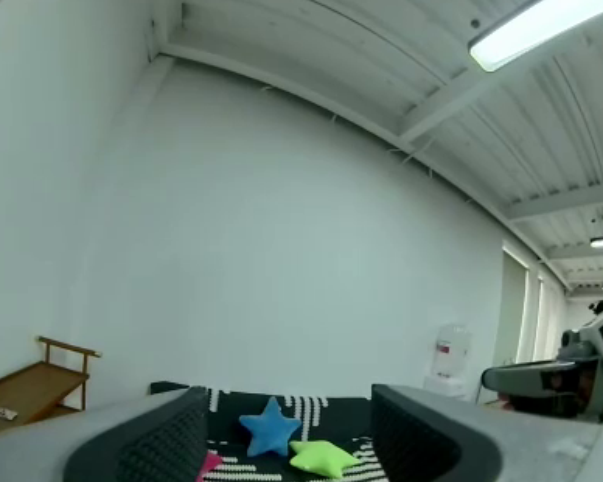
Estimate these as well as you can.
<question>Work out how far the surface at <125, 226> is from the camera's viewpoint. Answer in cm. Round it. Just the number.</question>
<answer>119</answer>
<question>Which sits in front relative to the camera, the surface at <386, 204> or the surface at <209, 260>?</question>
<answer>surface at <209, 260></answer>
<question>I want to know how far the surface at <488, 358> is from the camera. Answer in cm. Round it. Just the number.</question>
<answer>225</answer>
<question>What's the distance to the surface at <393, 90> from the camera position, in cm? Round it. Just the number.</question>
<answer>167</answer>
<question>Report the depth value at the surface at <356, 224>. Answer in cm. Round it. Just the number.</question>
<answer>179</answer>
<question>How far off is the surface at <488, 227> from whoever took this picture, in cm? Round it. Just the number.</question>
<answer>262</answer>
<question>Calculate the distance from the surface at <125, 226> to the surface at <488, 227>. Answer in cm. Round it. Just the number.</question>
<answer>373</answer>
